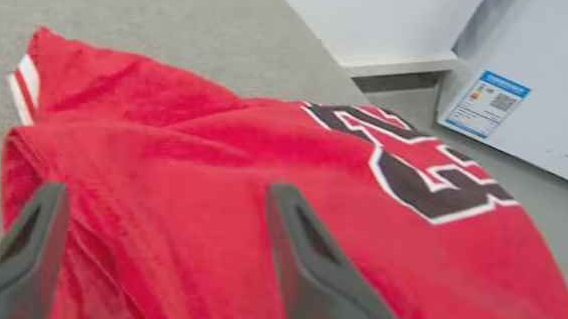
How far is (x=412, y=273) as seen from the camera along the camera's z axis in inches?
7.13

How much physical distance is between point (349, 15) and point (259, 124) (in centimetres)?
61.7

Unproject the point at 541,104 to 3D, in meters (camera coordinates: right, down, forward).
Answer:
(0.388, -0.085, 0.869)

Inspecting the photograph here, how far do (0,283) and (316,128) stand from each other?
0.552 feet

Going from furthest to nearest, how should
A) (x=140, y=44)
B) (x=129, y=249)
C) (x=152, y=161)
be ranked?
1. (x=140, y=44)
2. (x=152, y=161)
3. (x=129, y=249)

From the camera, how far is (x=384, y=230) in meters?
0.194

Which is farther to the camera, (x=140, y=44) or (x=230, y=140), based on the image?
(x=140, y=44)

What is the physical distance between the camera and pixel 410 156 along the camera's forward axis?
24.3 cm

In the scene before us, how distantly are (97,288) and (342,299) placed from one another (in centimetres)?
8.7

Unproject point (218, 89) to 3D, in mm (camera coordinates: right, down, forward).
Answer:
(-31, -33, 231)

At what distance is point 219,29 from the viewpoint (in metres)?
0.319

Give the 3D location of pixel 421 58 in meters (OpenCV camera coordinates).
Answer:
(0.225, -0.172, 0.915)

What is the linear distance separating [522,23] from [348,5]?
245mm

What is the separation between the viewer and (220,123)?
0.206 metres

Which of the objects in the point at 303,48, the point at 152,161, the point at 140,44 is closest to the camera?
the point at 152,161

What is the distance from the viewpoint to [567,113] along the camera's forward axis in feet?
2.859

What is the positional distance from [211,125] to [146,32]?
11.6 centimetres

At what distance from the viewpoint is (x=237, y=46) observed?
0.313 m

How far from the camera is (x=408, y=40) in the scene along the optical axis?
887 millimetres

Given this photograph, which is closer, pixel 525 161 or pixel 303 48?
pixel 303 48

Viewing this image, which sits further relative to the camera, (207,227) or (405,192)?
(405,192)

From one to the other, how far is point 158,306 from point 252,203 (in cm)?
5.4

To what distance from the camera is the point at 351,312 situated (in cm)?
8.0
